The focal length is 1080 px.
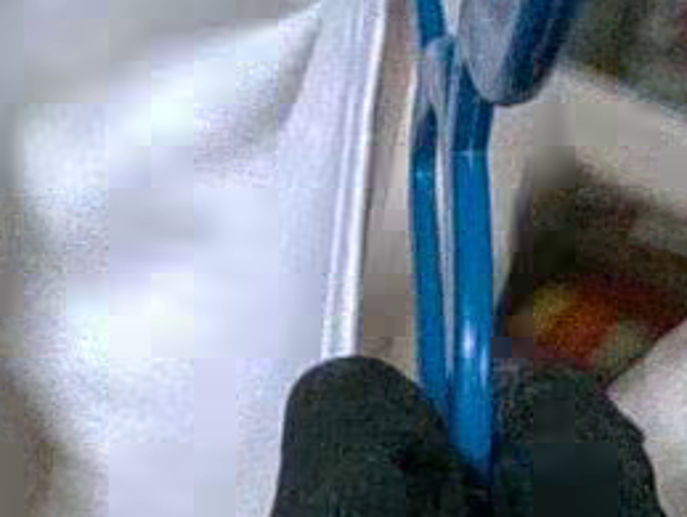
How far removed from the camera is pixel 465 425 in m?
0.085

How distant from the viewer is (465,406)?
8.6cm

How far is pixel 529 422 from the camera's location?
8.1cm

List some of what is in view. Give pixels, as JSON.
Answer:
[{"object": "thin blue hanger", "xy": [473, 263]}]

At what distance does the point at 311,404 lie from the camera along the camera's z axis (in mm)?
84

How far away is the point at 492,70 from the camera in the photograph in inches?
3.19

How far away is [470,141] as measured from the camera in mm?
103

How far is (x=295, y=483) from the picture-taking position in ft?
0.246
